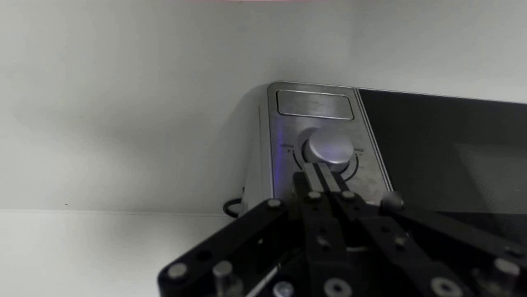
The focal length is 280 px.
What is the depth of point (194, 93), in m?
0.254
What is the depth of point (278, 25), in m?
0.204
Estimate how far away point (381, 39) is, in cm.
21.5
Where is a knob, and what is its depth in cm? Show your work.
Location: (328, 147)
Edge pixels: (307, 139), (352, 156)
Span in the image = √((352 - 307)² + (156 - 139)²) = 48 px
True span ≈ 3.0 cm
Depth = focal length × true span / span in the image = 280 × 3.0 / 48 = 17.5 cm
